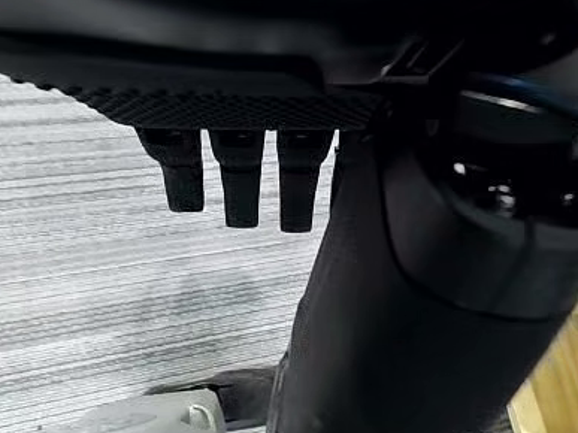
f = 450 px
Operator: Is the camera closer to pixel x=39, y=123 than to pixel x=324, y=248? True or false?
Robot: false
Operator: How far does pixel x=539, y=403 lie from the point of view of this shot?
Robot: about 50.1 centimetres
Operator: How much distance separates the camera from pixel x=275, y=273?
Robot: about 57.6 centimetres
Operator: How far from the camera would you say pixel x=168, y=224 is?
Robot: about 56.4 centimetres
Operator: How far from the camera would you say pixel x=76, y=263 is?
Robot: about 53.5 centimetres
